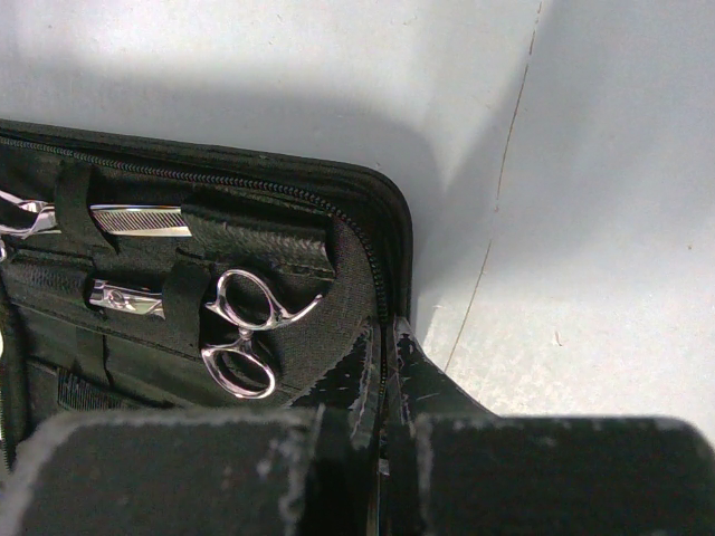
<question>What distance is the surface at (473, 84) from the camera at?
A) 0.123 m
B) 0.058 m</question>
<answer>A</answer>
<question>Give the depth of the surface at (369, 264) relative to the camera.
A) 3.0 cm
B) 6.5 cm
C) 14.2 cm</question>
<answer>C</answer>
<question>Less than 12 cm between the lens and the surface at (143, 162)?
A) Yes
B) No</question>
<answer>B</answer>
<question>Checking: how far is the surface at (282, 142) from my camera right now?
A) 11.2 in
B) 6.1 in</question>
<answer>B</answer>
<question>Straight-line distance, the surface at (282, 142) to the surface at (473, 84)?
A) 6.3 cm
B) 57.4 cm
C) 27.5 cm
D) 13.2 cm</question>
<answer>A</answer>
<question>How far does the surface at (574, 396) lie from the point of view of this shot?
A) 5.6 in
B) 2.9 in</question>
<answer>A</answer>
